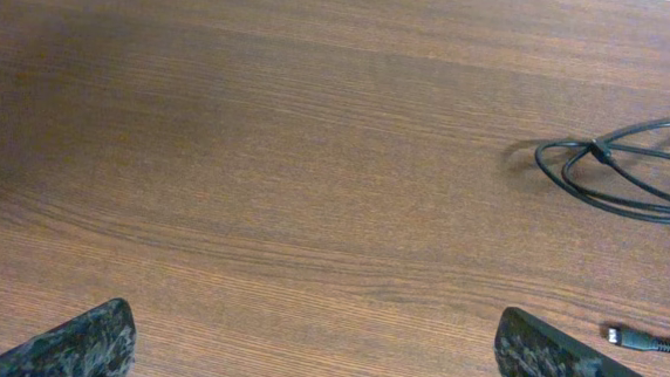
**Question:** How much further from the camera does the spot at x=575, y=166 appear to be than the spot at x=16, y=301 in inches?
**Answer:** 2.5 inches.

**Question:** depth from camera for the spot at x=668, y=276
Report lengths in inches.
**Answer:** 13.7 inches.

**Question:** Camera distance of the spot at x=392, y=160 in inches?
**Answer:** 15.3 inches.

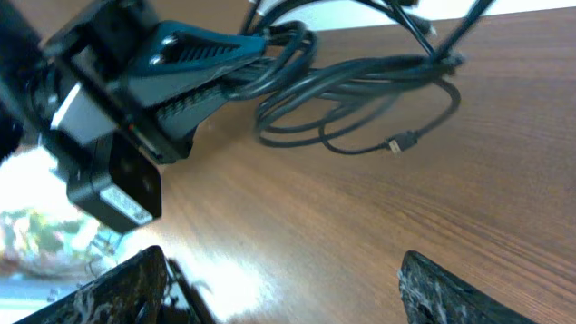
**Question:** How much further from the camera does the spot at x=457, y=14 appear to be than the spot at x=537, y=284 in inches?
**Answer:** 10.9 inches.

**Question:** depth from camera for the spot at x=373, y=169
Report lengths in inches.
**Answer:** 19.5 inches.

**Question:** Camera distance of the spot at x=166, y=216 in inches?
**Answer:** 31.3 inches.

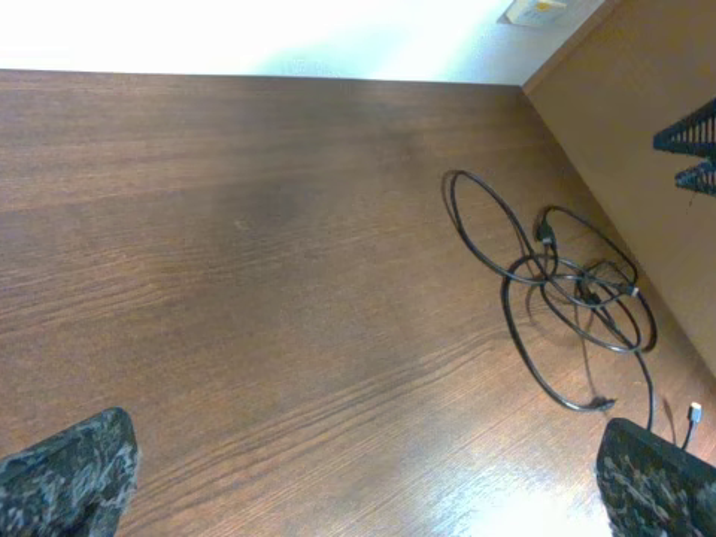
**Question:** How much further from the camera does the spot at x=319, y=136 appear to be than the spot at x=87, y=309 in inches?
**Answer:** 8.7 inches.

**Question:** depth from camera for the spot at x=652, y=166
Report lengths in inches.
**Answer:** 32.6 inches.

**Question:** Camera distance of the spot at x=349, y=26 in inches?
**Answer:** 23.5 inches.

